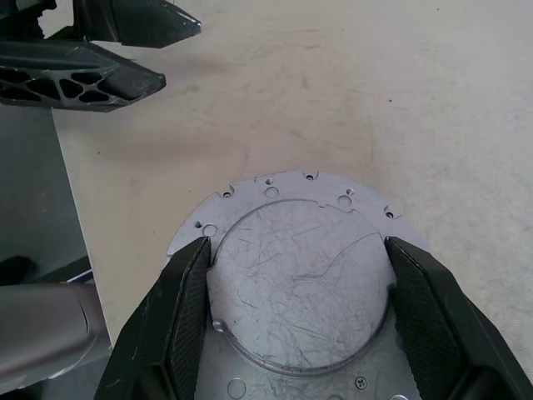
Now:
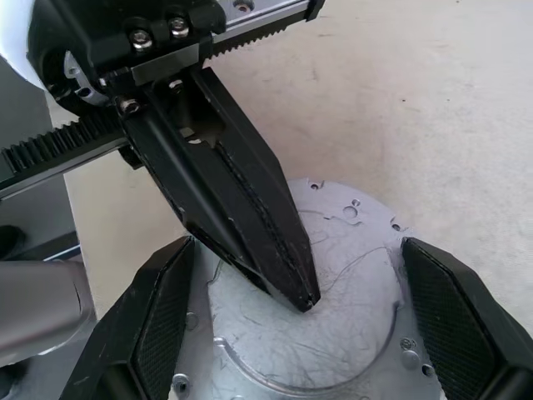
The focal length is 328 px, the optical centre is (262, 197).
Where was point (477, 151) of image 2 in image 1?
[464, 143]
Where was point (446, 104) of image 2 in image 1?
[432, 102]
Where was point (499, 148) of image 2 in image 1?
[485, 139]
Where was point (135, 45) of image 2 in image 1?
moved
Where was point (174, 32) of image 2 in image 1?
moved
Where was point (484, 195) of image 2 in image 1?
[473, 183]
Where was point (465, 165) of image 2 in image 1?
[454, 156]
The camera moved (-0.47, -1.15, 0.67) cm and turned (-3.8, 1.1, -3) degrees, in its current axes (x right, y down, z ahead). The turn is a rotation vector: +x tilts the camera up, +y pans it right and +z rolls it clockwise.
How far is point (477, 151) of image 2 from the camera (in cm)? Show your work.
Same point in image 1: (464, 143)
Lens distortion: small
Without the rotation = (464, 143) rotated by (3.8, -1.1, 3) degrees = (461, 132)
Parallax in y = 132 − 151 = -19 px
Pixels from centre = 132 − 197 = -65 px
Depth = (focal length × move down − pixels from centre × move ahead) ÷ parallax = (328 × (-1.15) − (-65) × 0.67) ÷ (-19) = (-377.2 − (-43.55)) ÷ (-19) = -333.65 ÷ (-19) = 17.6 cm
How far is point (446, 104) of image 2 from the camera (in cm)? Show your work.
Same point in image 1: (432, 102)
Lens distortion: small
Without the rotation = (432, 102) rotated by (3.8, -1.1, 3) degrees = (433, 88)
Parallax in y = 88 − 104 = -16 px
Pixels from centre = 88 − 197 = -109 px
Depth = (focal length × move down − pixels from centre × move ahead) ÷ parallax = (328 × (-1.15) − (-109) × 0.67) ÷ (-16) = (-377.2 − (-73.03)) ÷ (-16) = -304.17 ÷ (-16) = 19.0 cm
